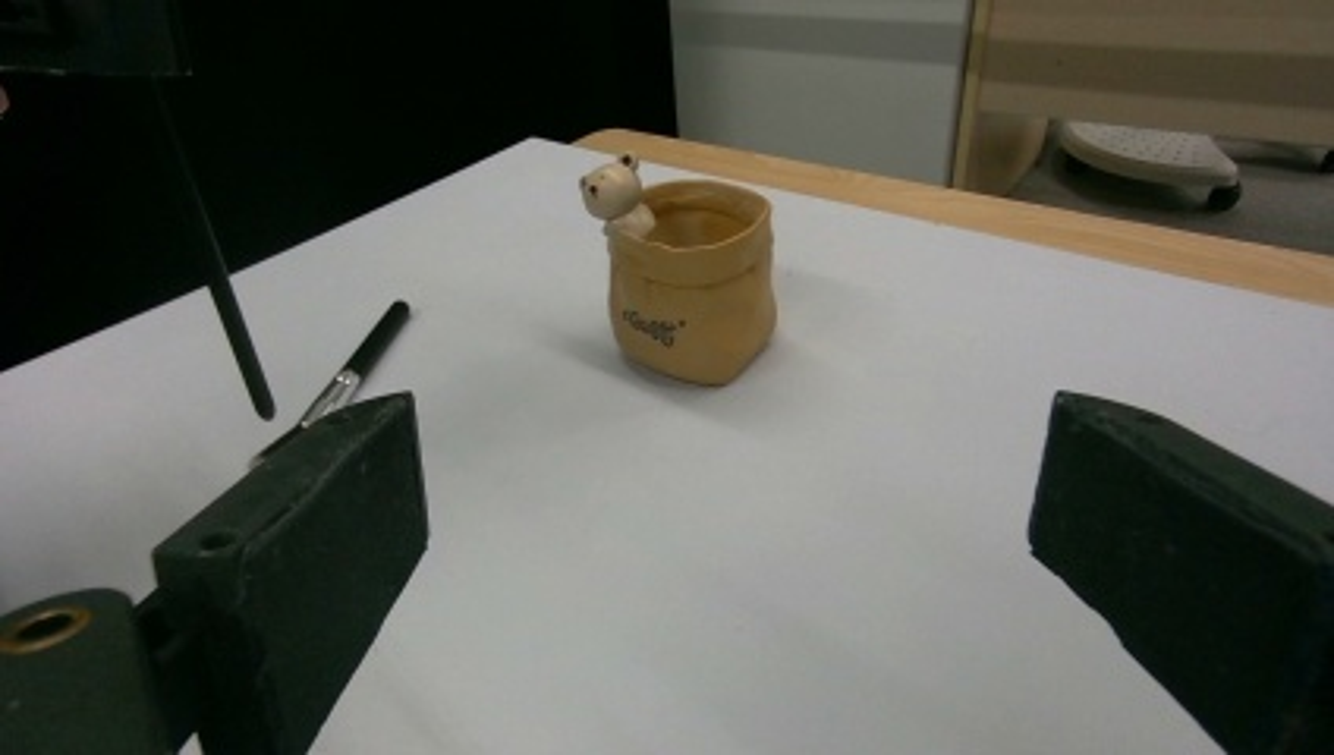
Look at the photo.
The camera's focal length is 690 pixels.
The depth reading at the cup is 0.298m.
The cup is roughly 0.075m across.
